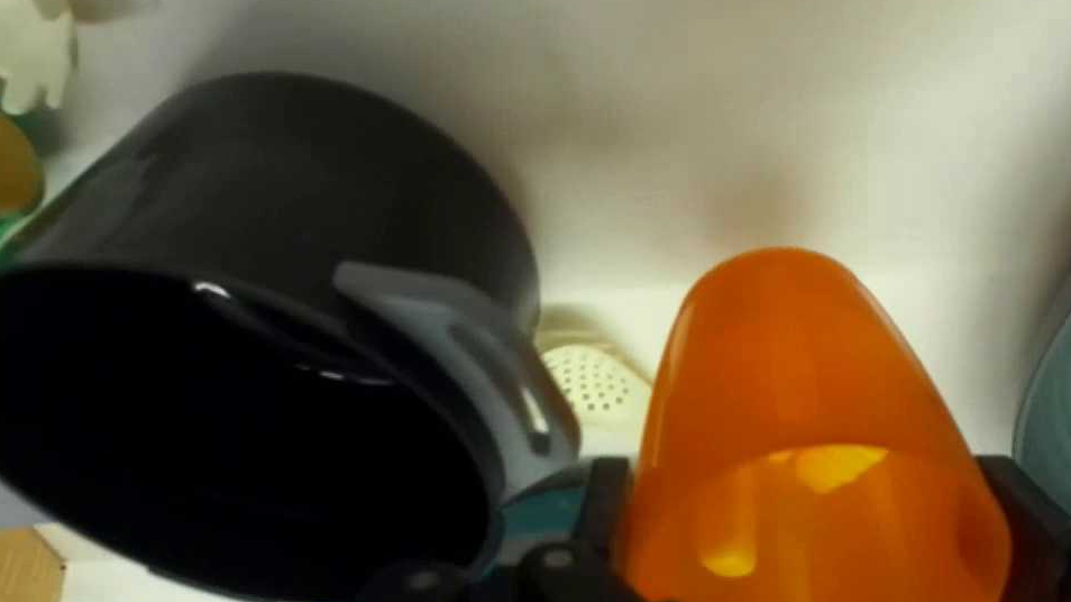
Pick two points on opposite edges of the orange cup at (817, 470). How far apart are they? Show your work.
True size ~ 6.2 cm
Edges: (644, 433), (995, 509)
Size in the image = sqrt((995 - 644)**2 + (509 - 433)**2) = 359 px
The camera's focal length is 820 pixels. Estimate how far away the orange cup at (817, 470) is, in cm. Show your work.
Depth = focal length * true size / size in the image = 820 * 6.2 / 359 = 14.2 cm
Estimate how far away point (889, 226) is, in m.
0.23
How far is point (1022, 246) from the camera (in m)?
0.23
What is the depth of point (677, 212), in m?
0.23
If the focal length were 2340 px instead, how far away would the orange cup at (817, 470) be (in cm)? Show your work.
Depth = focal length * true size / size in the image = 2340 * 6.2 / 359 = 40.4 cm
